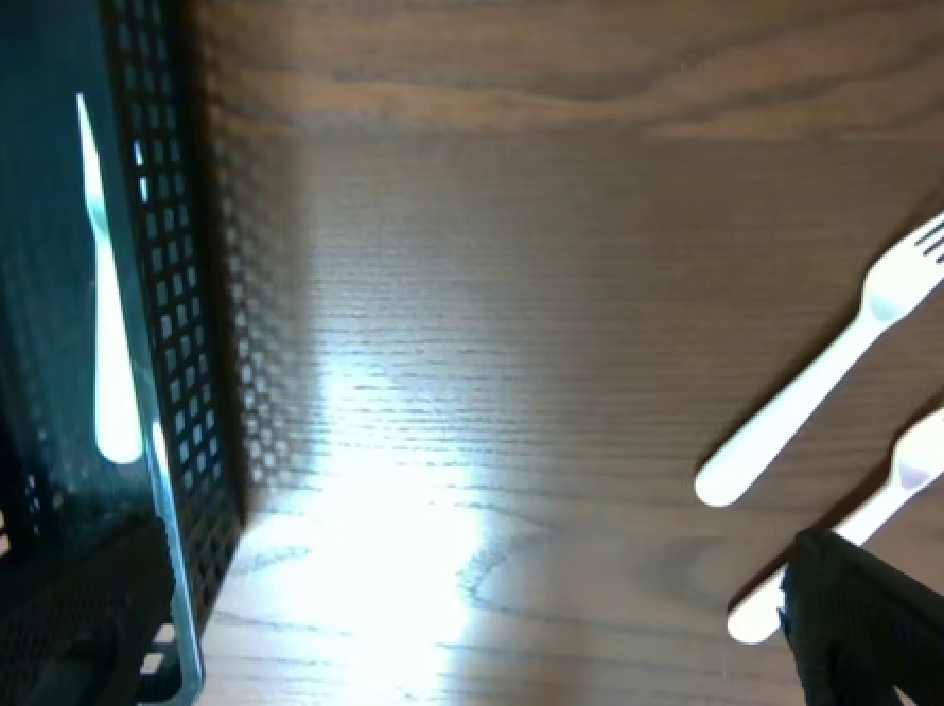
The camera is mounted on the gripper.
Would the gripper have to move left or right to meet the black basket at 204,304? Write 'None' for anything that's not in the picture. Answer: Left.
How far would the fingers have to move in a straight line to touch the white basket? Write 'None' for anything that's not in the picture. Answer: None
